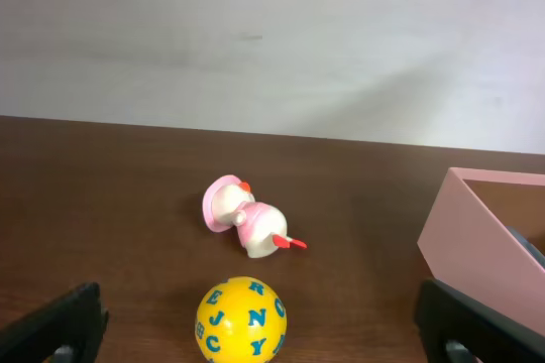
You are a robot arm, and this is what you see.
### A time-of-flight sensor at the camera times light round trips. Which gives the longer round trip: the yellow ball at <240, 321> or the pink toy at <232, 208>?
the pink toy

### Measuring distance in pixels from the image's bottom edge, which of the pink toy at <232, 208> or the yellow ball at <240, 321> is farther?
the pink toy

